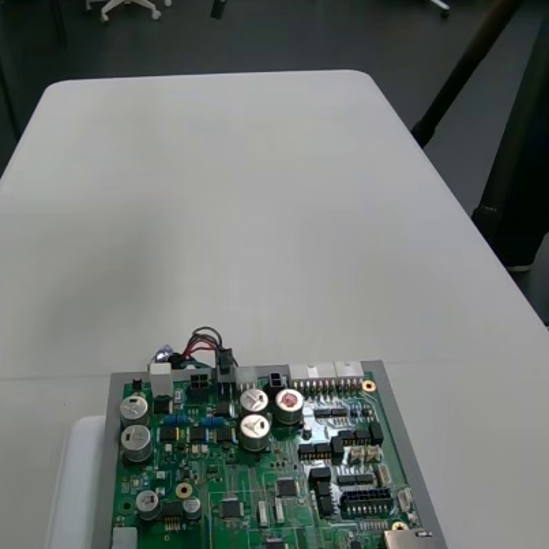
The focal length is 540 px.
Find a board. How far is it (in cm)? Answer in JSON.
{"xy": [337, 492], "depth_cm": 31.0}
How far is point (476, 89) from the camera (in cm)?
310.2
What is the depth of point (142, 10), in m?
4.444
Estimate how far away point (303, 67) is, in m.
3.408
